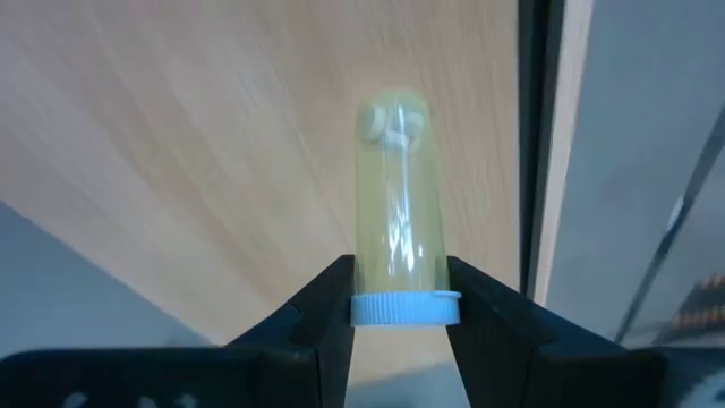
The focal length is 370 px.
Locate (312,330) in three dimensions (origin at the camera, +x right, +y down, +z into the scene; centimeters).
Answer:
(-0.9, 2.1, 6.4)

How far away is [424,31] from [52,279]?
0.277 meters

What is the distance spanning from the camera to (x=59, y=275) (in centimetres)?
23.7

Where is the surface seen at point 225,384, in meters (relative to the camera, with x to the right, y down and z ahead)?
(-0.014, 0.017, 0.036)

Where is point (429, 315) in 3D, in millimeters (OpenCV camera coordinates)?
(14, 23, 79)

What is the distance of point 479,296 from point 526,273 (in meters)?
0.181

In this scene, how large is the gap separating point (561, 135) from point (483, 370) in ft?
0.457

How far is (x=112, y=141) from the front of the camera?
12.7cm

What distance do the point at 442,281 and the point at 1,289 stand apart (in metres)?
0.303

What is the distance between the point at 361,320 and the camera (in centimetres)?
8.1

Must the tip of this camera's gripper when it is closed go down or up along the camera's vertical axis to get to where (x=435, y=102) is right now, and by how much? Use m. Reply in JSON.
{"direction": "up", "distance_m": 0.057}

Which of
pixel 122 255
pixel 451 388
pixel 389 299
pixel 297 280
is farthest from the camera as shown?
pixel 451 388

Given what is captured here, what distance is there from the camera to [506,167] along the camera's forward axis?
16.0cm

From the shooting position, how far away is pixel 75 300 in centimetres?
25.7

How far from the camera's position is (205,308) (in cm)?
20.7

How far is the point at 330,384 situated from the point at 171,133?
4.10 inches

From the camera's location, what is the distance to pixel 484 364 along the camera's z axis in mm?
75

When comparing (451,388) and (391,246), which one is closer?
(391,246)

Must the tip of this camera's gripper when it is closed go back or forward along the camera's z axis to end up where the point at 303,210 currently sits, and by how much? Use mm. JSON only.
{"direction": "forward", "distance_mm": 53}

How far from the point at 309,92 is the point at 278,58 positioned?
15mm

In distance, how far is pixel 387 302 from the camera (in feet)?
0.260

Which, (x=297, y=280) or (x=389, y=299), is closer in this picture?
(x=389, y=299)

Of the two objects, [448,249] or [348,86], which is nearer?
[348,86]

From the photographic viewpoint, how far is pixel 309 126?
13.3cm

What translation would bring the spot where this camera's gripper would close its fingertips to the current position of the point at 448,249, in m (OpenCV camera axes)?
(0.034, 0.004, 0.087)

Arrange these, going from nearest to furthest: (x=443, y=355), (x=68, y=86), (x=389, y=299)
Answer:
(x=389, y=299) < (x=68, y=86) < (x=443, y=355)

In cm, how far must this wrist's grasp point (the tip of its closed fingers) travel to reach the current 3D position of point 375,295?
3.0
